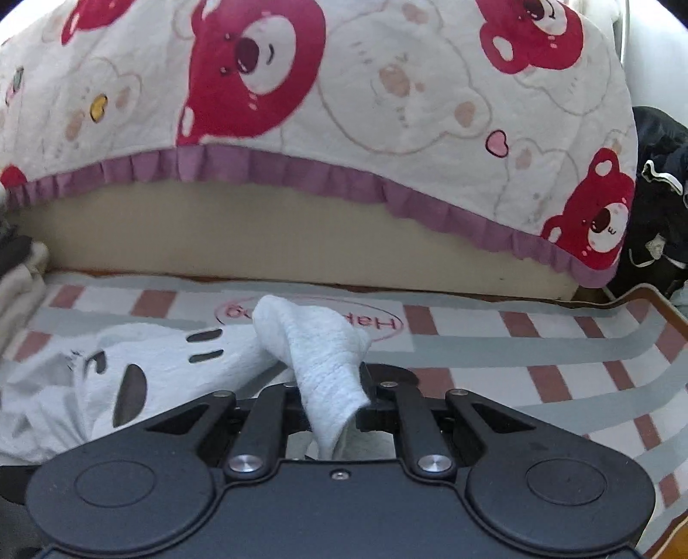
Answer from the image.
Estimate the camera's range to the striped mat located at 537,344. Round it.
47 centimeters
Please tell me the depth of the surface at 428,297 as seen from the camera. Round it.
53 centimeters
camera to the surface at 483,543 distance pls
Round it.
4 centimeters
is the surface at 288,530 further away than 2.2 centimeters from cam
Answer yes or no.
yes
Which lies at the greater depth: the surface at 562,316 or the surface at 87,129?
the surface at 562,316
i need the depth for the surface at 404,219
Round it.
46 centimeters
